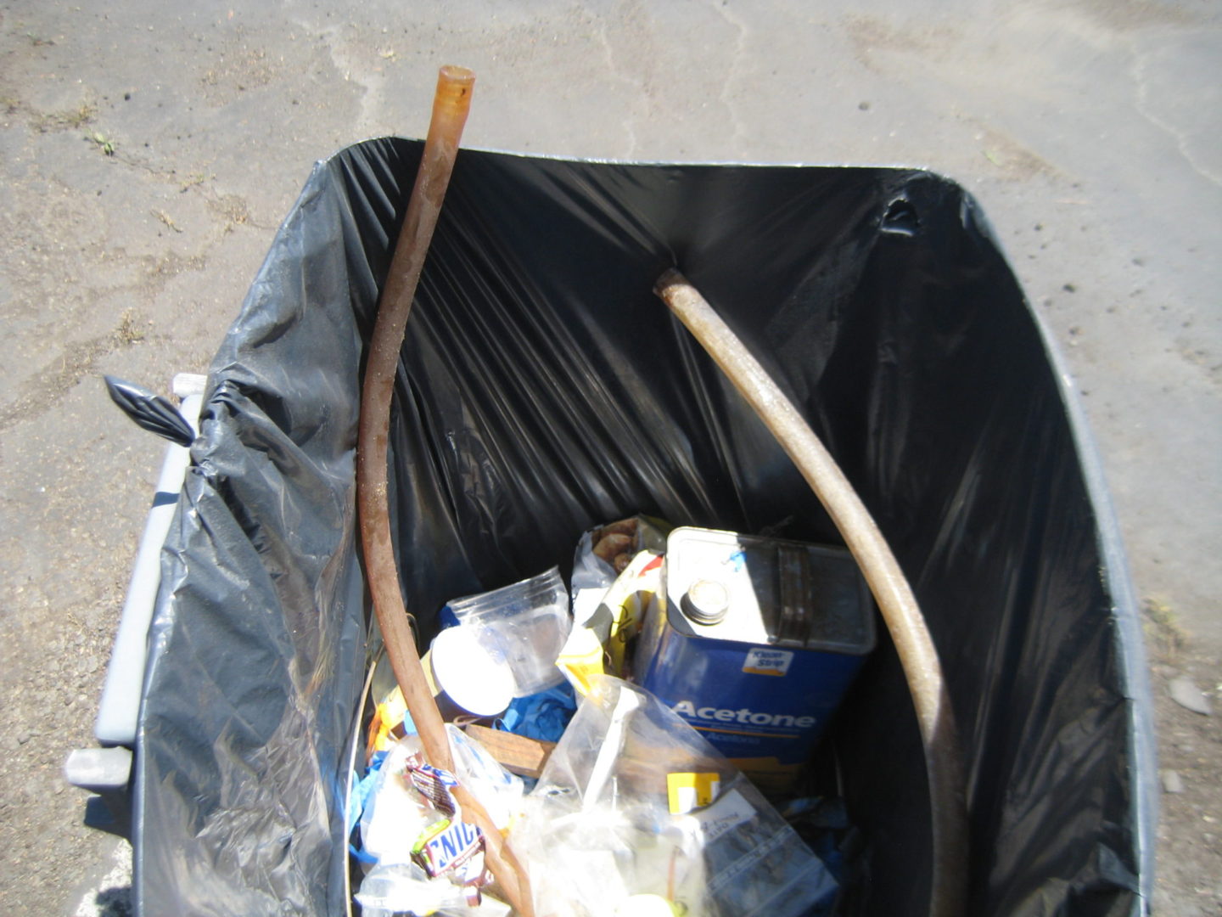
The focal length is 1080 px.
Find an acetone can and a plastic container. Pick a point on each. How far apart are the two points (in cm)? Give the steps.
Acetone can: pixel (755, 644), depth ≈ 80.8 cm
Plastic container: pixel (522, 627), depth ≈ 102.3 cm
Difference across the image ≈ 19.3 cm
Depth difference = 102.3 - 80.8 = 21.5 cm
Total distance = √(difference across the image² + depth difference²) = √(19.3² + 21.5²) = 28.9 cm
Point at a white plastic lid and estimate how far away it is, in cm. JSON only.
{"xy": [471, 672], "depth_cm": 96.9}
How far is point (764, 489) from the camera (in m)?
0.966
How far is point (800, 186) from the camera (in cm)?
79.4
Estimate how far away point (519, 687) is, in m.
1.004
